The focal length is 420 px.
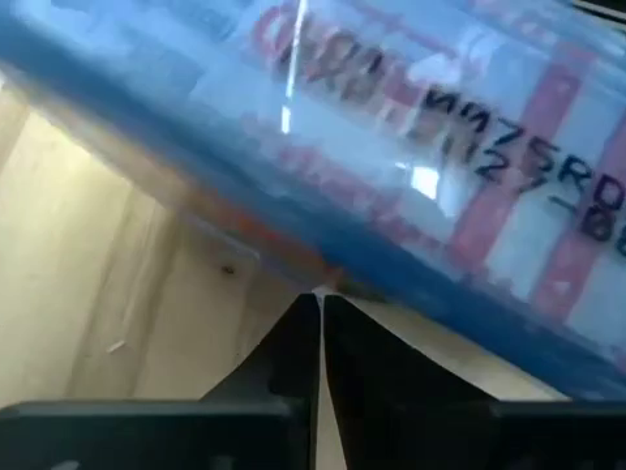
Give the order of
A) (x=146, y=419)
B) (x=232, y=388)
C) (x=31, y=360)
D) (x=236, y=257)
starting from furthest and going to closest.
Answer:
(x=236, y=257) > (x=31, y=360) > (x=232, y=388) > (x=146, y=419)

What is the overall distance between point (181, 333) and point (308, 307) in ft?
0.339

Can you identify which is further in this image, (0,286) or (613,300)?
(0,286)

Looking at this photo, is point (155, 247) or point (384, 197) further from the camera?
point (155, 247)

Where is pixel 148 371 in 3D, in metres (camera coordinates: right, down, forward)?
(-0.068, 0.056, 0.168)

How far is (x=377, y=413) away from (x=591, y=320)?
0.122 feet

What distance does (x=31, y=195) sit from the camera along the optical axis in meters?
0.190

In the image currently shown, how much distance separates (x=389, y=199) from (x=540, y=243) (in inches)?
0.98

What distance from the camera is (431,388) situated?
2.42 inches

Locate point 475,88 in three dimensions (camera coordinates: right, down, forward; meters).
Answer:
(0.025, -0.023, 0.068)

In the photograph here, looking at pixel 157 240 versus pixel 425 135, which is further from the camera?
pixel 157 240

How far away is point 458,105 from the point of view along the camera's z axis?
0.068 m

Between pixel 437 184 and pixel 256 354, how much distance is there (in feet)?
0.134

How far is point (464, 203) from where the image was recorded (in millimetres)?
68

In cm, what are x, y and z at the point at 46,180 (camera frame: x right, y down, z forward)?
(-12.9, -2.6, 19.5)

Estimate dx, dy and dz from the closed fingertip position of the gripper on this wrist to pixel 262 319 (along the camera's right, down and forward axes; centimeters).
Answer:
(-2.5, 1.8, 8.0)

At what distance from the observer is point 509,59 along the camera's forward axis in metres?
0.069

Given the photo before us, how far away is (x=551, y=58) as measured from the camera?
0.069 metres

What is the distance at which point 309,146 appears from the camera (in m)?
0.067

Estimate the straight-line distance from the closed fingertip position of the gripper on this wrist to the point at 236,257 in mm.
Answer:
99

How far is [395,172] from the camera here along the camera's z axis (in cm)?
6.8

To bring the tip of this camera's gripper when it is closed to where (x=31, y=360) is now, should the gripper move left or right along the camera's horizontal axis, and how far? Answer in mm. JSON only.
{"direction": "left", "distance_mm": 114}

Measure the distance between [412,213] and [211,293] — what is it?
0.460 ft

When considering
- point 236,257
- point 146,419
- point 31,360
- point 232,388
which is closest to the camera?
point 146,419

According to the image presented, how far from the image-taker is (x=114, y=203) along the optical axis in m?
0.198

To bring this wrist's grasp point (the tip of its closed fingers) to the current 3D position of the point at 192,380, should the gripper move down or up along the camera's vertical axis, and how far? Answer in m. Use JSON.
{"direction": "down", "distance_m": 0.040}
